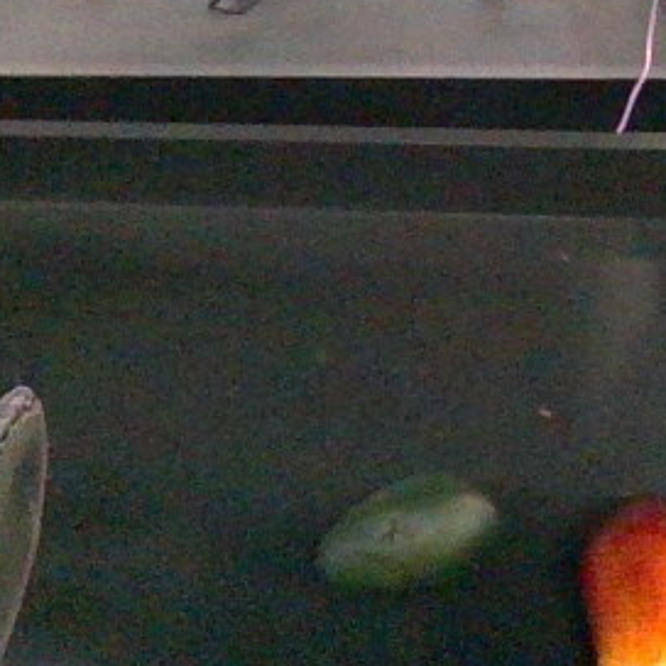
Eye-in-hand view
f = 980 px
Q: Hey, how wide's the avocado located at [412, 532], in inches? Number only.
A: 2.1
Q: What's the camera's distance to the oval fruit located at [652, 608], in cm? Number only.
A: 45.8
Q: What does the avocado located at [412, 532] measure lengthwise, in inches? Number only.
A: 3.6
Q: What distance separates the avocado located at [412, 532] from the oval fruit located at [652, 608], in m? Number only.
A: 0.123
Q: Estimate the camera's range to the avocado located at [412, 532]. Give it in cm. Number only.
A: 50.8
